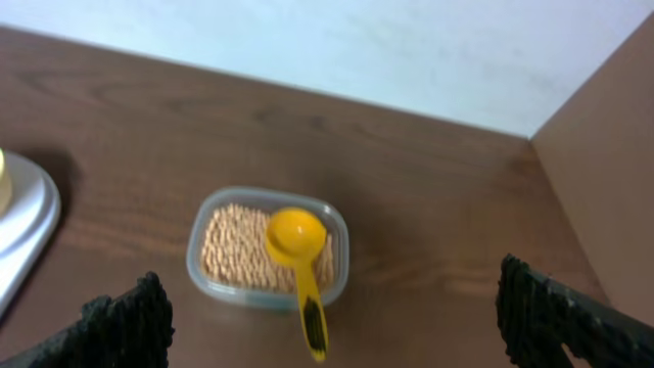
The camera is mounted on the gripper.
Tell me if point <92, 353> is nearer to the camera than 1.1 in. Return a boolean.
false
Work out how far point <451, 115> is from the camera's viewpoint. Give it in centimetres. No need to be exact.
67 cm
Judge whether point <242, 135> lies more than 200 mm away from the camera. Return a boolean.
true
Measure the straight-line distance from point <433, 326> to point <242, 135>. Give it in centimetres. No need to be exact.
37 cm
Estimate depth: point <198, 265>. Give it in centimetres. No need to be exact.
31 cm
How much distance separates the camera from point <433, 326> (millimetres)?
403 mm
